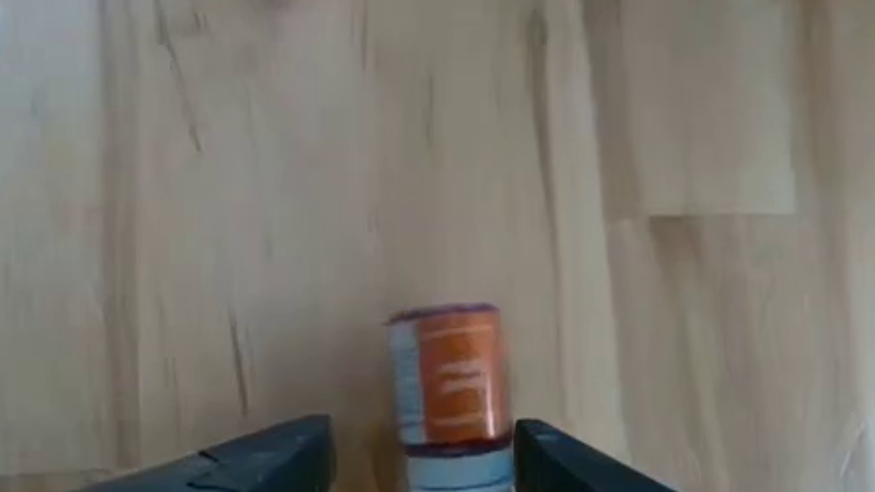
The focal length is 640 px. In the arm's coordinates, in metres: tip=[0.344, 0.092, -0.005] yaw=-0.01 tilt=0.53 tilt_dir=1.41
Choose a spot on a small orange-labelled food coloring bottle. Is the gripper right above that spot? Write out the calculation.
Small orange-labelled food coloring bottle: pixel (448, 430)
Spot straight below the gripper: (429, 447)
Error right in the picture ≈ 0.002 m
Error up in the picture ≈ 0.003 m
Picture right, in the arm's axes = (cos(yaw), sin(yaw)) = (cos(-0.01), sin(-0.01)) = (1.000, -0.010)
Picture up, in the arm's axes = (-sin(yaw), cos(yaw)) = (0.010, 1.000)
Move = error right × picture right + error up × picture up = 0.002 × (1.000, -0.010) + 0.003 × (0.010, 1.000) = (0.002, 0.003) m
Target = tip + move = (0.344, 0.092) + (0.002, 0.003) = (0.346, 0.095) m
Length of the move = √(0.002² + 0.003²) = 0.004 m
Lined up (within 0.02 m)? 0.004 < 0.02, so yes
